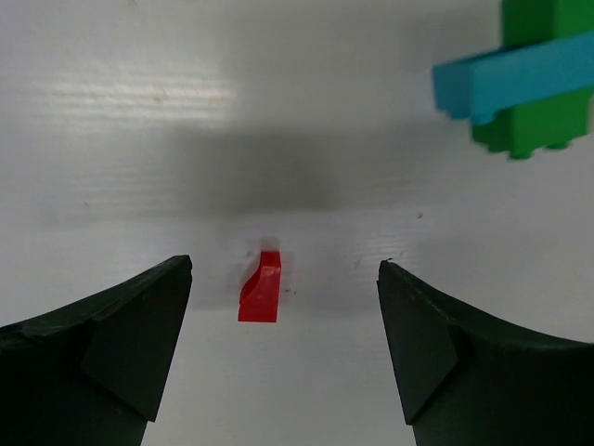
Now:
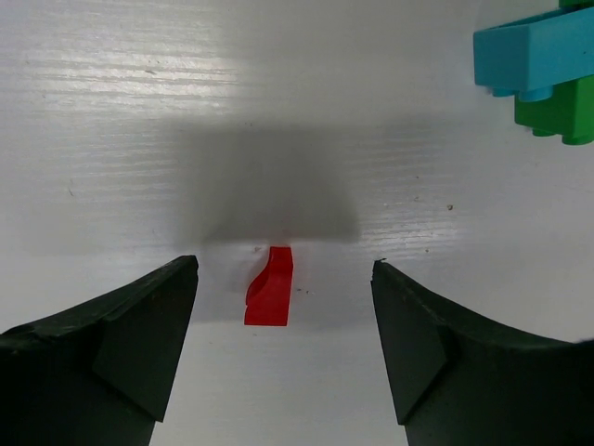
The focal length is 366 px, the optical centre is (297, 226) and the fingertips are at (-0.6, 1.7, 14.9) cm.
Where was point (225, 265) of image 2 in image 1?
[222, 268]
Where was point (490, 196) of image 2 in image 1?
[454, 201]
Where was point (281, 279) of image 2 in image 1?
[271, 281]
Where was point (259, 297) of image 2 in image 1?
[251, 297]
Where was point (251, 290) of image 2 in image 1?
[244, 291]
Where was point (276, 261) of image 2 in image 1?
[266, 264]
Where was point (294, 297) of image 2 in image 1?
[283, 297]
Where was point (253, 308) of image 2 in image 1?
[246, 306]
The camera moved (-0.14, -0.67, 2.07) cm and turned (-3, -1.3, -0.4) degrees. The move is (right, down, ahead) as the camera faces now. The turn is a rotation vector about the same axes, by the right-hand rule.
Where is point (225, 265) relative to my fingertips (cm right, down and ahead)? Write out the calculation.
Same point in image 1: (222, 268)
Lens distortion: small
Without the rotation = (222, 268) rotated by (3, 1.3, 0.4) degrees = (231, 248)
Shift in y = 248 - 265 = -17 px
Pixels from centre = 248 - 226 = 22 px
Depth = (focal length * move down - pixels from centre * move ahead) / shift = (366 * (-0.67) - 22 * 2.07) / (-17) = (-245.22 - 45.54) / (-17) = -290.76 / (-17) = 17.1 cm
Right of the camera = (x - centre x) * depth / focal length = (225 - 297) * 17.1 / 366 = -3.4 cm
Down from the camera = (y - centre y) * depth / focal length = (265 - 226) * 17.1 / 366 = 1.8 cm
Offset = (right, down, depth) - fingertips = (-3.4, 1.8, 17.1) - (-0.6, 1.7, 14.9) = (-2.8, 0.1, 2.2) cm
Between the fingers? maybe
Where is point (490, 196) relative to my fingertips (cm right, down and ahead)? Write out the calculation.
Same point in image 1: (454, 201)
Lens distortion: small
Without the rotation = (454, 201) rotated by (3, 1.3, 0.4) degrees = (465, 182)
Shift in x = 465 - 490 = -25 px
Pixels from centre = 465 - 297 = 168 px
Depth = (focal length * move right - pixels from centre * move ahead) / shift = (366 * (-0.14) - 168 * 2.07) / (-25) = (-51.24 - 347.76) / (-25) = -399 / (-25) = 16.0 cm
Right of the camera = (x - centre x) * depth / focal length = (490 - 297) * 16.0 / 366 = 8.4 cm
Down from the camera = (y - centre y) * depth / focal length = (196 - 226) * 16.0 / 366 = -1.3 cm
Offset = (right, down, depth) - fingertips = (8.4, -1.3, 16.0) - (-0.6, 1.7, 14.9) = (9.0, -3.0, 1.1) cm
Between the fingers? no
